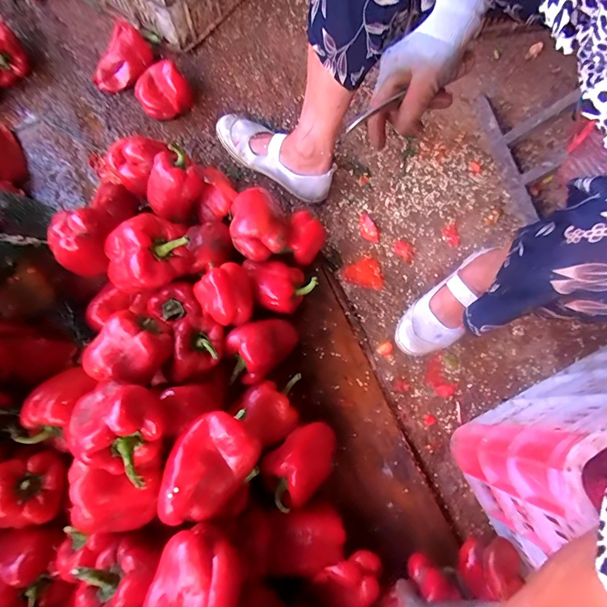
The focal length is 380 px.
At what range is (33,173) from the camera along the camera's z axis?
0.765m

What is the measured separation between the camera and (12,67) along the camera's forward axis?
771 millimetres

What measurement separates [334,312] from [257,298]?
144 millimetres

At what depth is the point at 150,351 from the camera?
0.486 metres

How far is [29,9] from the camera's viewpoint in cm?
86.9

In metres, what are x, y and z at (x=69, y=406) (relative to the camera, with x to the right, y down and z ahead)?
(-0.301, 0.132, 0.491)

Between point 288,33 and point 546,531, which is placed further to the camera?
point 288,33

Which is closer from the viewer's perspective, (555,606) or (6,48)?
(555,606)

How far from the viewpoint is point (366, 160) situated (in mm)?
755

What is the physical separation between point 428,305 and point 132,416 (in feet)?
1.515

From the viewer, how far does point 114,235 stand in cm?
53.8

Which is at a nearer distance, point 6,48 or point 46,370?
point 46,370

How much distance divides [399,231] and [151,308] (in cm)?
45.5

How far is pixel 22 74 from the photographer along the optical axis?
2.587ft

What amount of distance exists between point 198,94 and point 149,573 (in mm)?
821

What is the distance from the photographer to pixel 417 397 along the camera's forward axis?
0.640m

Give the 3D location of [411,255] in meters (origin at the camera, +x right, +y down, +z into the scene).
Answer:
(0.199, -0.088, 0.701)

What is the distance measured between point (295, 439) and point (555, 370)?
46.0 cm

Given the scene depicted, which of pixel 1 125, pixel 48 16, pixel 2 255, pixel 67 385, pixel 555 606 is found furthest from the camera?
pixel 48 16

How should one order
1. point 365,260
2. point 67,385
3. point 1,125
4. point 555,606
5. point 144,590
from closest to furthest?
1. point 555,606
2. point 144,590
3. point 67,385
4. point 365,260
5. point 1,125

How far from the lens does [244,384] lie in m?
0.562

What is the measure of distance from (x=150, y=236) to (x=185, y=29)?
53.8 cm

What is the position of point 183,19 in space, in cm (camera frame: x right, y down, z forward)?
(-24.2, -57.1, 76.9)
